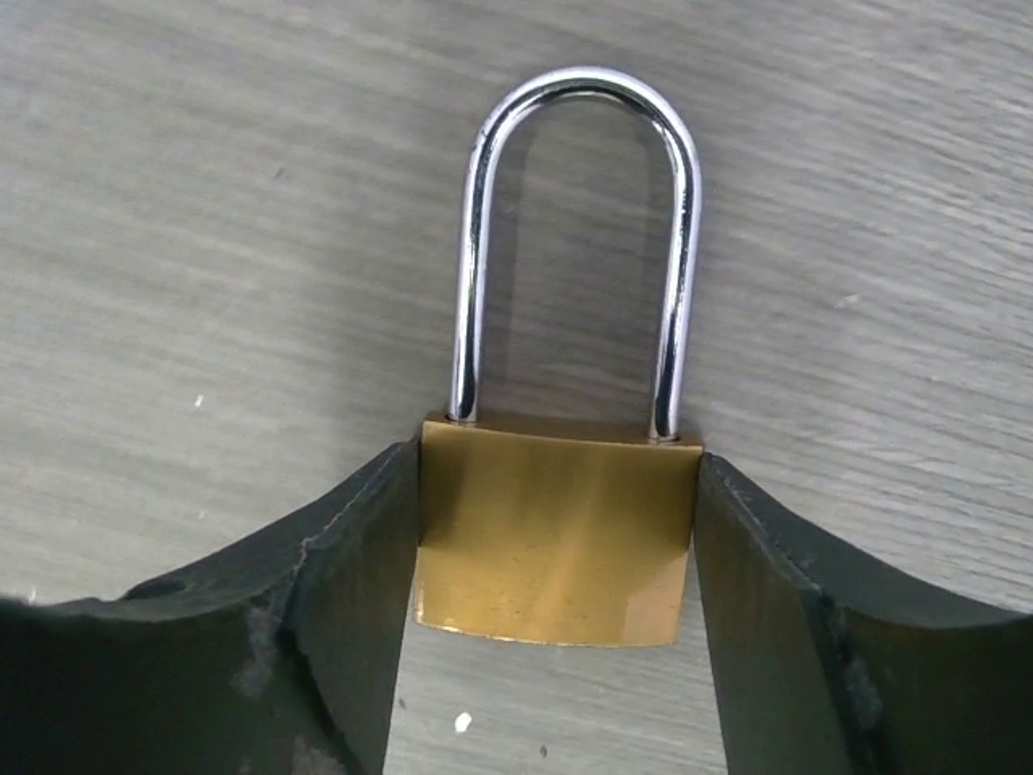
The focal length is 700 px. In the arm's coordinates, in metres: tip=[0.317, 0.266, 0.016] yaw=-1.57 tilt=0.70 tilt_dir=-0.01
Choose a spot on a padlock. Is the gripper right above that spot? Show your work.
Padlock: pixel (557, 496)
Going straight down, the gripper lands at: (559, 468)
Gap right in the picture: about 0.000 m
Gap up in the picture: about -0.001 m
Picture right, in the arm's axes = (cos(yaw), sin(yaw)) = (cos(-1.57), sin(-1.57)) = (0.001, -1.000)
Picture up, in the arm's axes = (-sin(yaw), cos(yaw)) = (1.000, 0.001)
Move = gap right * picture right + gap up * picture up = 0.000 * (0.001, -1.000) + (-0.001) * (1.000, 0.001) = (-0.001, 0.000) m
Target = tip + move = (0.317, 0.266) + (-0.001, 0.000) = (0.316, 0.266) m
Distance to move = sqrt((-0.001)^2 + 0.000^2) = 0.001 m
Lined up (within 0.02 m)? 0.001 < 0.02, so yes
